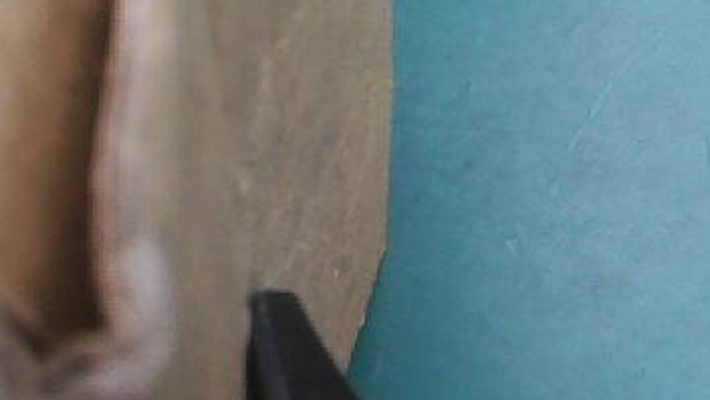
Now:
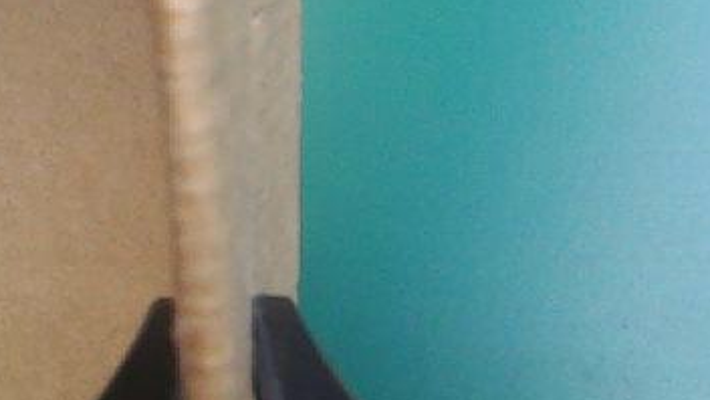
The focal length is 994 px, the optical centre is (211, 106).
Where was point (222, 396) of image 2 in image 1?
moved
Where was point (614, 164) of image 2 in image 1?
out of view
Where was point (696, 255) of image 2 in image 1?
out of view
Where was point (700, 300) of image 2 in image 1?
out of view
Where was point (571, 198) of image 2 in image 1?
out of view
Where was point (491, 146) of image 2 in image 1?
out of view
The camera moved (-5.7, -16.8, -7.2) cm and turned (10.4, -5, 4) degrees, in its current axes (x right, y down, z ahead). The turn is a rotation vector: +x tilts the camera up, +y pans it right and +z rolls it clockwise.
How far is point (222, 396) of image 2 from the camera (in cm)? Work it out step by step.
Match in image 1: it moved, so can't triangulate
Depth by eye ≈ 9.3 cm
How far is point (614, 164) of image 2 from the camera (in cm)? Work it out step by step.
Match in image 1: out of view, so can't triangulate
Depth by eye ≈ 38.3 cm
